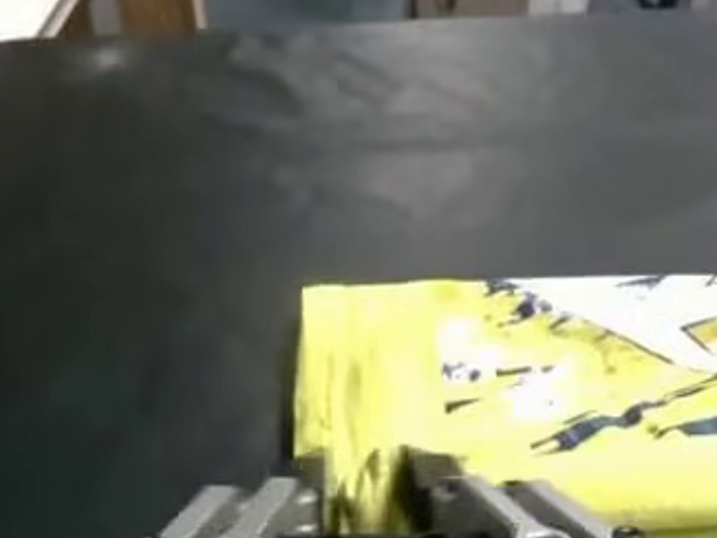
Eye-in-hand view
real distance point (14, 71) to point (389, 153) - 29.7cm
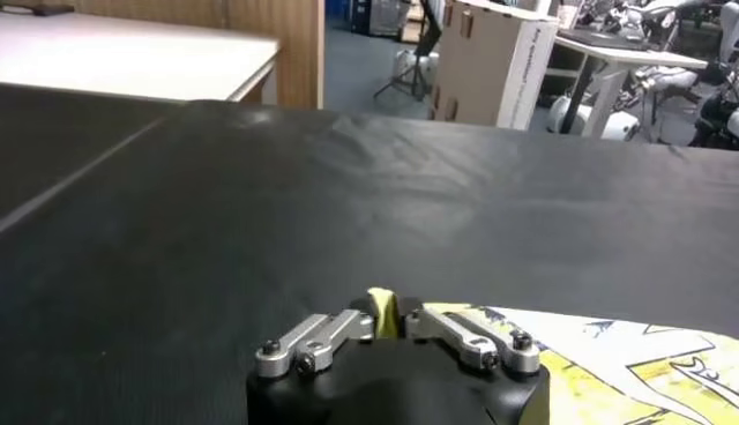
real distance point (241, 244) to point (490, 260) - 19.0cm
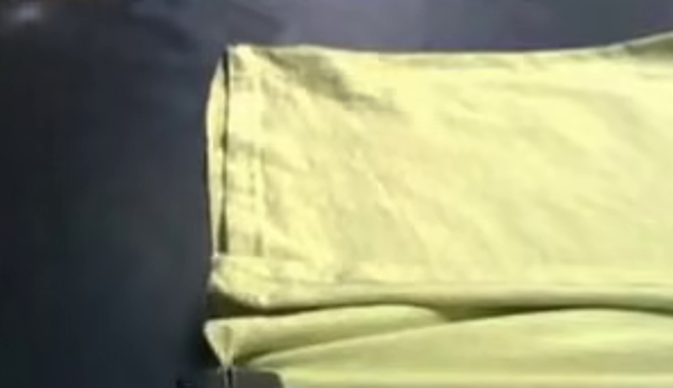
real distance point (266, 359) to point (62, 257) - 12.1cm
